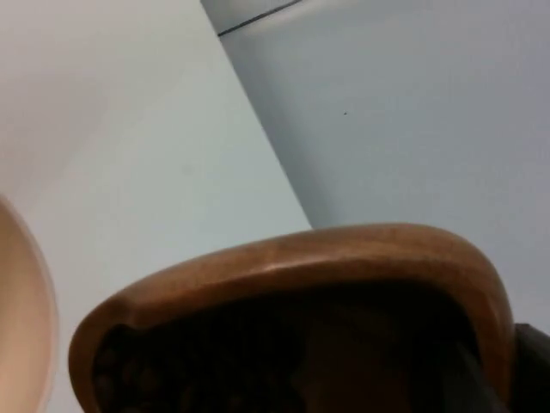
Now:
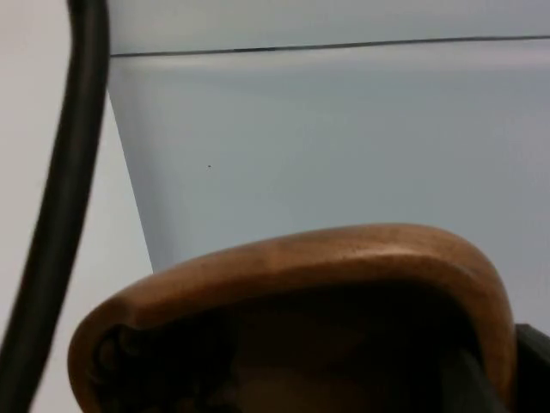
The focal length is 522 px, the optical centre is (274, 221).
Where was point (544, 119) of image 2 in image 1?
out of view
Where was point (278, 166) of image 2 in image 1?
[416, 91]
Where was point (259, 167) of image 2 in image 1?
[396, 98]
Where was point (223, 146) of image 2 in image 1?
[353, 87]
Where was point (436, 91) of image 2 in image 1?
out of view
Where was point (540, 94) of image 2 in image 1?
out of view
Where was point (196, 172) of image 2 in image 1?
[333, 123]
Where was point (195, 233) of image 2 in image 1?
[348, 186]
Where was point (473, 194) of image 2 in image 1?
out of view
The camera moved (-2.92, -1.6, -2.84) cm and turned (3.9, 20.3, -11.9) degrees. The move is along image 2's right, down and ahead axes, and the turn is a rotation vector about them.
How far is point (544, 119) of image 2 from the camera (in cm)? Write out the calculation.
Same point in image 1: out of view, so can't triangulate
Depth by eye ≈ 40.8 cm
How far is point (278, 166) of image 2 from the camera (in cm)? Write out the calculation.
Same point in image 1: (416, 91)
Lens distortion: small
Without the rotation = (416, 91) rotated by (-3.9, -20.3, 11.9) degrees = (247, 144)
Shift in x = 247 − 278 = -31 px
Pixels from centre = 247 − 274 = -27 px
Depth = (focal length × move right − pixels from centre × move ahead) ÷ shift = (522 × (-2.92) − (-27) × (-2.84)) ÷ (-31) = (-1524.24 − 76.68) ÷ (-31) = -1600.92 ÷ (-31) = 51.6 cm
